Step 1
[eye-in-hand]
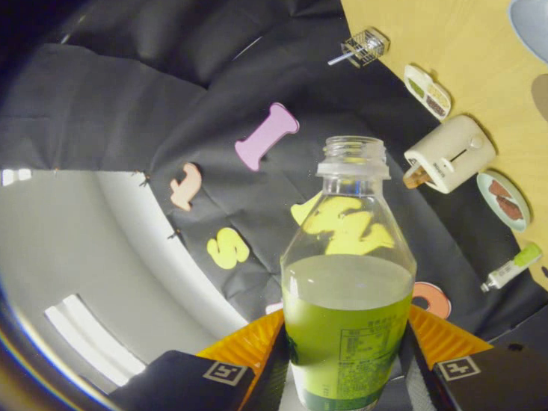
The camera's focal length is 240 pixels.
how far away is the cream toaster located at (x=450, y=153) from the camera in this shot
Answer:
36.8 cm
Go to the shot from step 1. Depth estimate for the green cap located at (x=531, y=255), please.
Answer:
33.2 cm
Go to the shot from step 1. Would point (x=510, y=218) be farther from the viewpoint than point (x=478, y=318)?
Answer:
no
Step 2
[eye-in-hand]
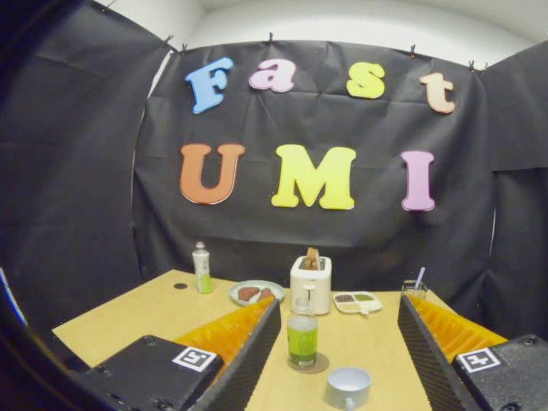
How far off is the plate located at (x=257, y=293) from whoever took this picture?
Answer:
80.6 cm
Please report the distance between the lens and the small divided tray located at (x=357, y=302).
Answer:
72.6 cm
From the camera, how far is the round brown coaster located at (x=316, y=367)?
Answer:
40.8 cm
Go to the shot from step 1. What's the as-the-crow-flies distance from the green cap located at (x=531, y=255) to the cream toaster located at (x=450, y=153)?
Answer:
41.4 cm
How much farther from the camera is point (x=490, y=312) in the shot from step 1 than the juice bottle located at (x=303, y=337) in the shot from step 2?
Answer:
15.0 cm
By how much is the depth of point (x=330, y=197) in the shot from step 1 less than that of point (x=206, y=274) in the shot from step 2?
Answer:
71.7 cm
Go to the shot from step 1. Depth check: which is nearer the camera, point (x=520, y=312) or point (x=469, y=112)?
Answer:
point (x=469, y=112)
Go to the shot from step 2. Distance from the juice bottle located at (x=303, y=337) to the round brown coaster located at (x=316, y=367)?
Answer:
11.2 cm
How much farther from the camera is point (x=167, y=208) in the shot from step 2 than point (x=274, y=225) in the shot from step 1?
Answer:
16.2 cm
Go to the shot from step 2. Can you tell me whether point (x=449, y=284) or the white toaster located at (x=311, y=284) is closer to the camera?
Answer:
the white toaster located at (x=311, y=284)
